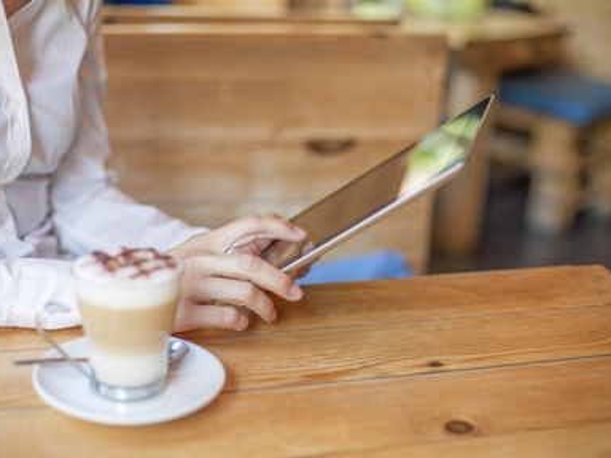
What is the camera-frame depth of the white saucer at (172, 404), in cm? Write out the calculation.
Edges: (31, 376), (223, 387)
Real size parallel to the image plane ~ 16.8 cm
Size in pixels = sqrt((223 - 31)**2 + (387 - 376)**2) = 192 px
Focal length ~ 810 px
Depth = focal length * real size / size in pixels = 810 * 16.8 / 192 = 70.9 cm
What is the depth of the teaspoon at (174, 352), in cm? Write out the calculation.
Edges: (13, 361), (179, 359)
Real size parallel to the image plane ~ 16.0 cm
Size in pixels = sqrt((179 - 13)**2 + (361 - 359)**2) = 166 px
Depth = focal length * real size / size in pixels = 810 * 16.0 / 166 = 78.1 cm
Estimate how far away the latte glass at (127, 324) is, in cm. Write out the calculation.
Edges: (127, 248), (127, 400)
Real size parallel to the image plane ~ 12.6 cm
Size in pixels = 400 - 248 = 152 px
Depth = focal length * real size / size in pixels = 810 * 12.6 / 152 = 67.1 cm
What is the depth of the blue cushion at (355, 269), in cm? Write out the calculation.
Edges: (297, 280), (413, 272)
Real size parallel to the image plane ~ 28.3 cm
Size in pixels = sqrt((413 - 297)**2 + (280 - 272)**2) = 116 px
Depth = focal length * real size / size in pixels = 810 * 28.3 / 116 = 197.6 cm
